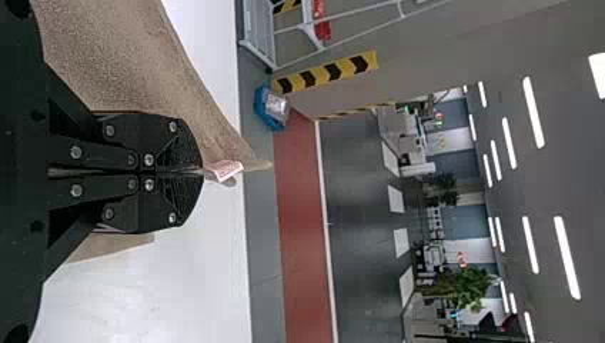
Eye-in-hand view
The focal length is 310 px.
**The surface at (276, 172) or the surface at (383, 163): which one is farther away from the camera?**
surface at (383, 163)

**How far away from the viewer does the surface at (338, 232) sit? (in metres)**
3.37

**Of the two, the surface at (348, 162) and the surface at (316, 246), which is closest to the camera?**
surface at (316, 246)

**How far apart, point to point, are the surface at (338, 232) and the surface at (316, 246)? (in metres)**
0.62

